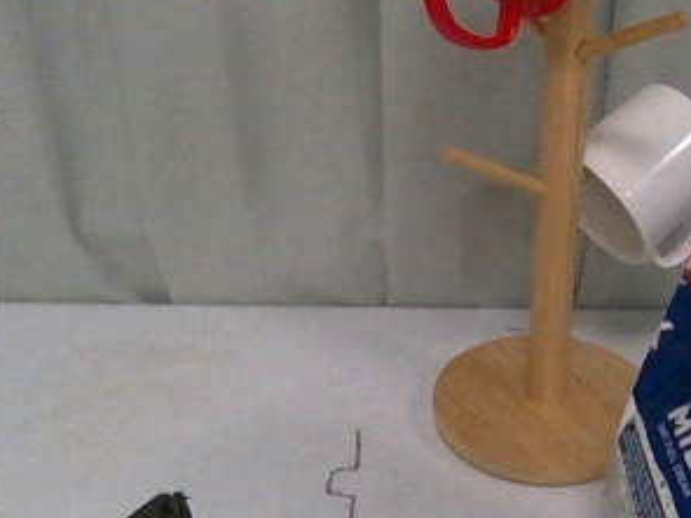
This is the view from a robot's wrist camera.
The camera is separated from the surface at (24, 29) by 0.533 metres.
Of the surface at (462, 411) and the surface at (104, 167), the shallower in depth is the surface at (462, 411).
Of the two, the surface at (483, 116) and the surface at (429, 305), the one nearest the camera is the surface at (483, 116).
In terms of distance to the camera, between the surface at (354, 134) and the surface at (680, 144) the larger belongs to the surface at (354, 134).
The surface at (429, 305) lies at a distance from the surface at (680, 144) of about 0.224 metres.
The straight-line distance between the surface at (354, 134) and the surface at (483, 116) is 0.076 metres.
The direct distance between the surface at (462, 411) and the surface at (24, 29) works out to 0.312 metres.
